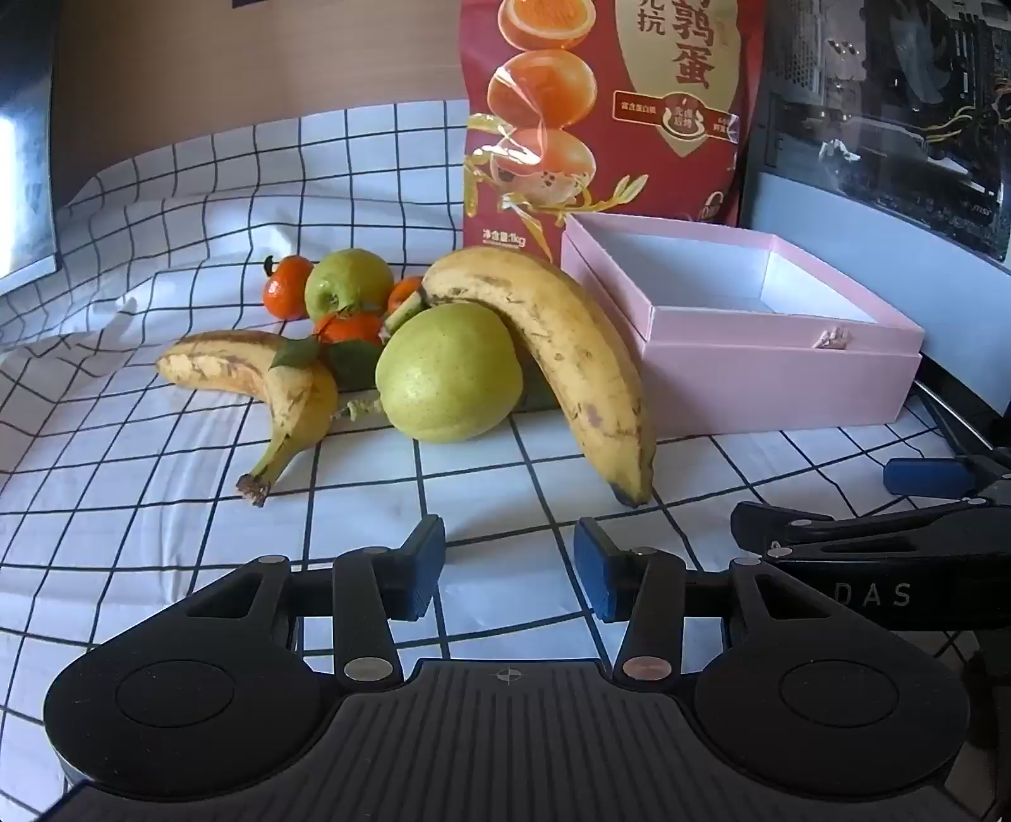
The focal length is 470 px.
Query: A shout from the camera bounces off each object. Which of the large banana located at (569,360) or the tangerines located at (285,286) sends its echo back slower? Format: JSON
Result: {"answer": "the tangerines"}
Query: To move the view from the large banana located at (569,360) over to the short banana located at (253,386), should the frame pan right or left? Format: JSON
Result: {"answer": "left"}
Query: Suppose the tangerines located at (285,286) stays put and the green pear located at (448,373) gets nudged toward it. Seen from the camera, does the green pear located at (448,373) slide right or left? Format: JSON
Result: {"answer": "left"}
